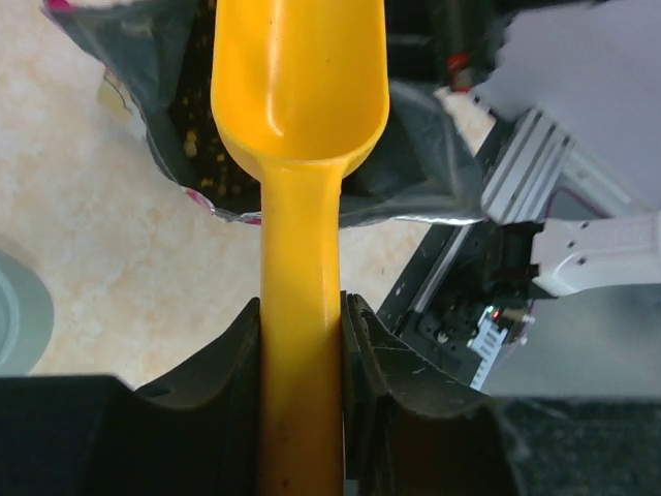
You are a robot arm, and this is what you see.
The camera is separated from the point at (x=215, y=228) by fifty-one centimetres.
The camera is separated from the point at (x=52, y=123) by forty-seven centimetres.
The camera is separated from the point at (x=514, y=455) by three centimetres.
